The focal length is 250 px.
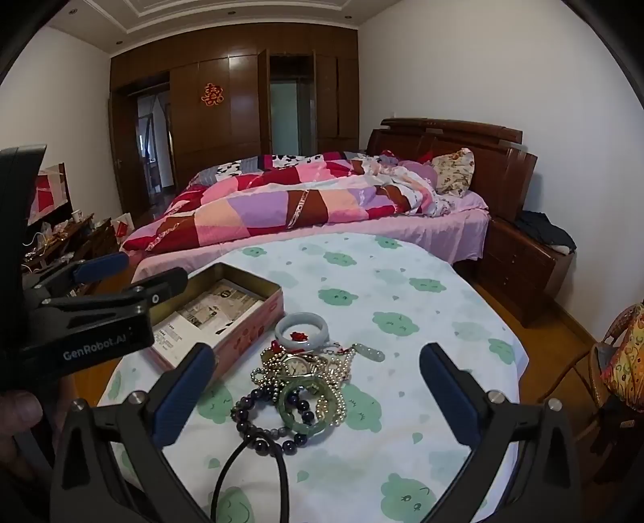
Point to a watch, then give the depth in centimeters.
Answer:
(300, 366), 27.8 centimeters

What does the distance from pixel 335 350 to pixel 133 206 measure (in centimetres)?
391.7

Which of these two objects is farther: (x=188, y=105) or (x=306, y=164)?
(x=188, y=105)

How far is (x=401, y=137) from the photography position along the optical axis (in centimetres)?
212.6

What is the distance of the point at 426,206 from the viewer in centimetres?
118.0

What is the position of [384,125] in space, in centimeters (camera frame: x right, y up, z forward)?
(90.2, 191.4, 266.2)

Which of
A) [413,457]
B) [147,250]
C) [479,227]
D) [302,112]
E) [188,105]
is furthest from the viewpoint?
[302,112]

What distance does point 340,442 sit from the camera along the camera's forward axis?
8.04 inches

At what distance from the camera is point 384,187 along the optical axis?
1262 millimetres

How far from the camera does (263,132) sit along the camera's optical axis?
284.8cm

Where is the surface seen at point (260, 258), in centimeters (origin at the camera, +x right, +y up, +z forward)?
(-11.6, 3.6, 52.3)

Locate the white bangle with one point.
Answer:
[302, 331]

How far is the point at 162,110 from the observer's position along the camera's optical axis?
9.877 feet

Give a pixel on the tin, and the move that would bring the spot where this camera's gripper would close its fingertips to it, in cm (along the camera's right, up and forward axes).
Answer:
(250,329), offset (-8.6, -3.6, 18.2)

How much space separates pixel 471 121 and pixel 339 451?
7.434 feet

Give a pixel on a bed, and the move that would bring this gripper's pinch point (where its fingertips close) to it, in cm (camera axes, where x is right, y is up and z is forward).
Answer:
[322,200], offset (3.4, 37.1, 95.6)

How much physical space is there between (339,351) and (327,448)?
0.442 ft

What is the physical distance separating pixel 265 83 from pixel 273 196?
2500mm

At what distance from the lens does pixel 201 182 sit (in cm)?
156.4

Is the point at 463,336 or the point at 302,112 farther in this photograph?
the point at 302,112

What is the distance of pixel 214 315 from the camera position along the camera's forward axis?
36.8cm

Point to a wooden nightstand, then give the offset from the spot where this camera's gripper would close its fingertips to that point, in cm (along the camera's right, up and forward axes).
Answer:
[523,262], offset (116.5, 10.7, 87.8)

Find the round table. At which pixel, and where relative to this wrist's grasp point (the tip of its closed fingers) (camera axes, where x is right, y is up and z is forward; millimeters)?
(402, 290), offset (154, 9, 285)
